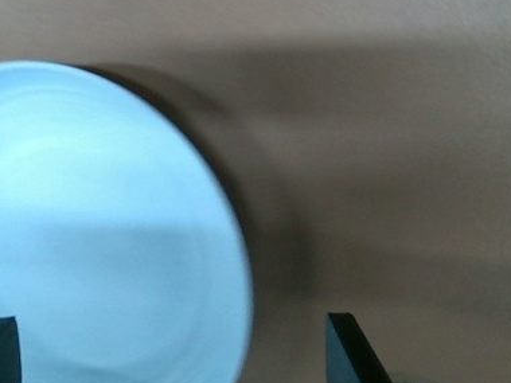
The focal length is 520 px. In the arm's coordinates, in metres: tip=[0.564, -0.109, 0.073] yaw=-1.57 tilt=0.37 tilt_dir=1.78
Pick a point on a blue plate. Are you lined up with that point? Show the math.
Blue plate: pixel (41, 196)
Going straight down, the gripper lands at: (234, 247)
Error right in the image ≈ -0.107 m
Error up in the image ≈ 0.008 m
Image right, in the arm's axes = (cos(yaw), sin(yaw)) = (cos(-1.57), sin(-1.57)) = (0.001, -1.000)
Image up, in the arm's axes = (-sin(yaw), cos(yaw)) = (1.000, 0.001)
Move = error right × image right + error up × image up = -0.107 × (0.001, -1.000) + 0.008 × (1.000, 0.001) = (0.008, 0.107) m
Goal = tip + move = (0.564, -0.109) + (0.008, 0.107) = (0.572, -0.002) m
Distance to move = √(0.008² + 0.107²) = 0.107 m
Lined up (within 0.02 m)? 0.107 ≥ 0.02, so no
